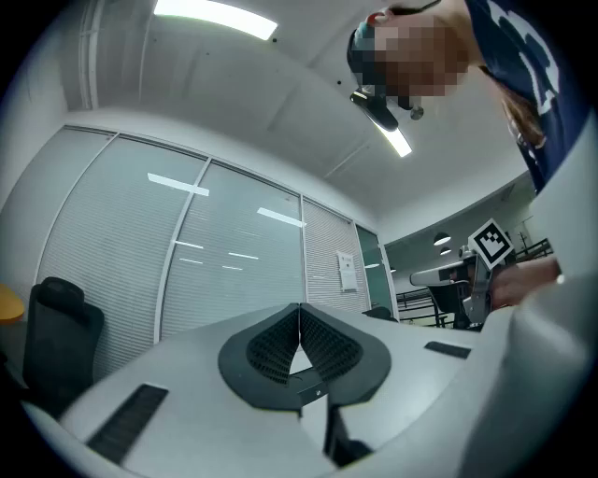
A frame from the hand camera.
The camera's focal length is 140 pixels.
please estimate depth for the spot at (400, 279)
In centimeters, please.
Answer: roughly 452 cm
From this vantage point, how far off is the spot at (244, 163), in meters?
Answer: roughly 1.35 m
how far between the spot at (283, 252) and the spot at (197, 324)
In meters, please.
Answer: roughly 0.86 m
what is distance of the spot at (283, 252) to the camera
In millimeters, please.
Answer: roughly 1259 mm
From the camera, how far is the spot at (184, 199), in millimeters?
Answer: roughly 868 mm
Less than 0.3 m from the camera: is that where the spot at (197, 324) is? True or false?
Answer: false
